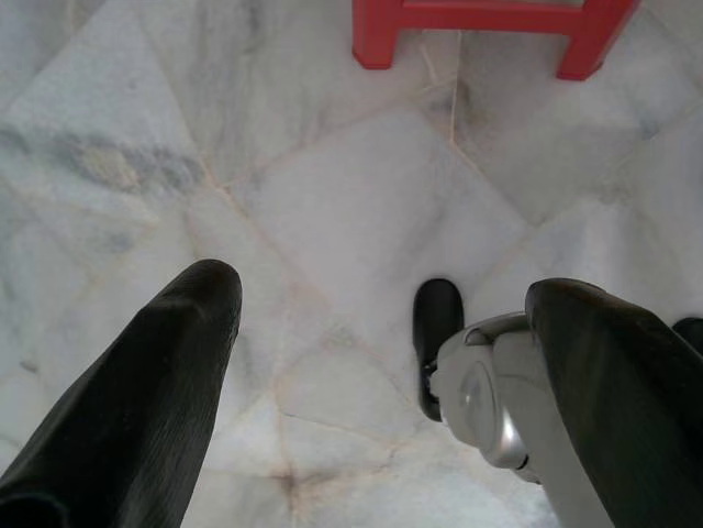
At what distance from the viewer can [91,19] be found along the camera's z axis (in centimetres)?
69.0

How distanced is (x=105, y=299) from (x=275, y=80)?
1.396ft

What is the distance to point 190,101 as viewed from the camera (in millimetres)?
668

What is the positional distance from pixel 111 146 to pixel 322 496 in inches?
24.43

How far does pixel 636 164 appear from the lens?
607mm

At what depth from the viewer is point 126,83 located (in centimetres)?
68.2

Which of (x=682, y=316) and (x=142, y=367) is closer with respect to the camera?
(x=142, y=367)

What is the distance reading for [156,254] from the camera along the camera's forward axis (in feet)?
2.217

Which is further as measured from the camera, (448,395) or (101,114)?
(101,114)

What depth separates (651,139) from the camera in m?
0.606

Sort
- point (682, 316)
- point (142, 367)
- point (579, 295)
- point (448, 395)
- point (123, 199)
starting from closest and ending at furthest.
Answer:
point (142, 367) → point (579, 295) → point (448, 395) → point (682, 316) → point (123, 199)

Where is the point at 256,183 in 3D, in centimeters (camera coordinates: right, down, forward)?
(-14.5, -12.0, 65.5)

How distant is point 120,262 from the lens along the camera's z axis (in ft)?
2.245

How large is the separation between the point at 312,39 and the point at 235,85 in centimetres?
13.3

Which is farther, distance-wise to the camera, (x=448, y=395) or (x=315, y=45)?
(x=315, y=45)

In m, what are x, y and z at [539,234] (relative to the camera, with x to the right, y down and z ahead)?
(0.259, -0.041, 0.617)

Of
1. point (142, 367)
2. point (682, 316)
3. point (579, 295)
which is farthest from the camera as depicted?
point (682, 316)

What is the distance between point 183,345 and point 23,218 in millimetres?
820

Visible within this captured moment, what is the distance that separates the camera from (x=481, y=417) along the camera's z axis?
28.2 cm

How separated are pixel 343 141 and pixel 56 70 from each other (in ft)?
1.569

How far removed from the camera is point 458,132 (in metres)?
0.626

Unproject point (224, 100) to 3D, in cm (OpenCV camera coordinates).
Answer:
(-19.4, -24.5, 66.2)

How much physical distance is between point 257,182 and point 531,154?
0.394m
